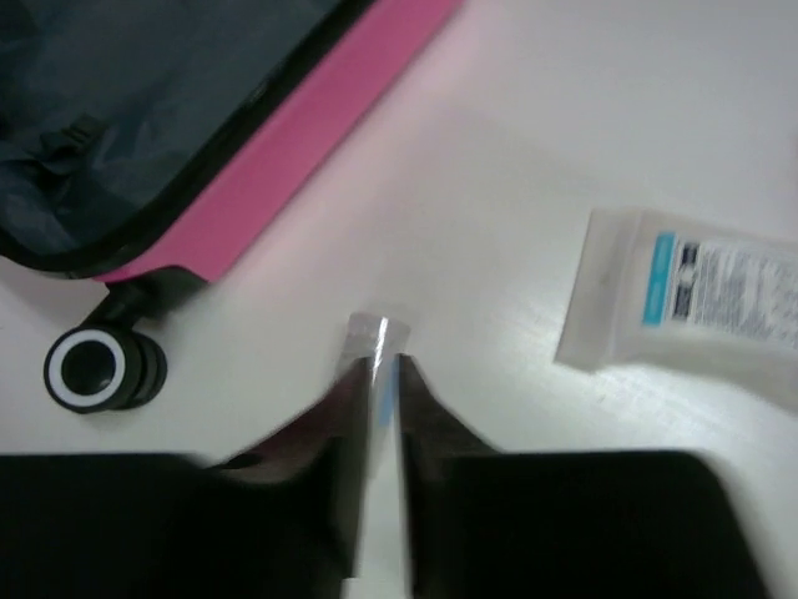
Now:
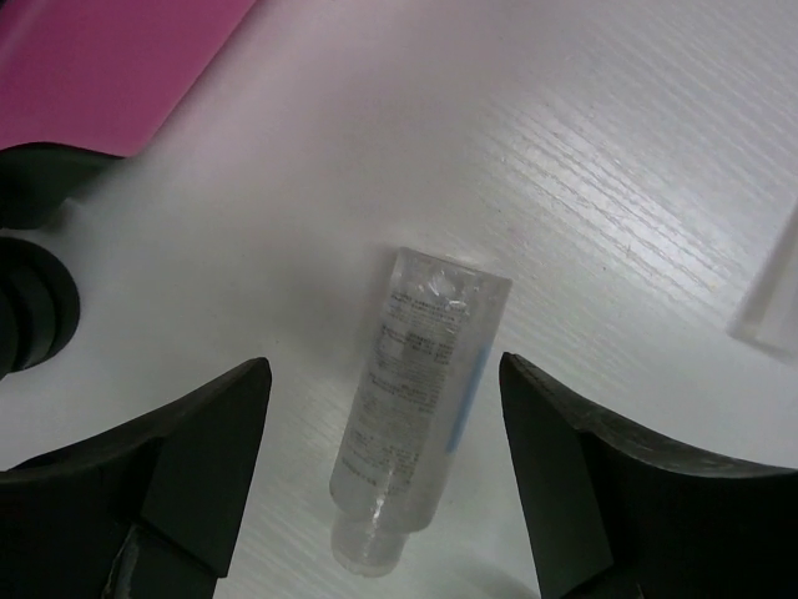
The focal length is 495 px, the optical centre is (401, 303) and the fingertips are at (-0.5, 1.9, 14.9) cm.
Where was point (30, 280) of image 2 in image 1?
[149, 349]
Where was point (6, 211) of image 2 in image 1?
[147, 304]
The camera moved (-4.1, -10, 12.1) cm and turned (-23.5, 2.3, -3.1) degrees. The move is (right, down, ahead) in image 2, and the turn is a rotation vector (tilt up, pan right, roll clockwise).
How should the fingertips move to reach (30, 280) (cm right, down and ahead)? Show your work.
Same point in image 1: (149, 349)
Lens distortion: small
With the camera's turn undone = (149, 349) rotated by (23.5, -2.3, 3.1) degrees = (112, 123)
Parallax in y = 123 - 280 = -157 px
Pixels from centre = 123 - 303 = -180 px
Depth = (focal length · move down - pixels from centre · move ahead) / parallax = (495 · (-10) - (-180) · 12.1) / (-157) = (-4950 - (-2178)) / (-157) = -2772 / (-157) = 17.7 cm
Right of the camera ≈ -13.5 cm
Down from the camera ≈ -0.8 cm
Offset = (right, down, depth) - fingertips = (-13.5, -0.8, 17.7) - (-0.5, 1.9, 14.9) = (-13.0, -2.7, 2.8) cm
Between the fingers? no
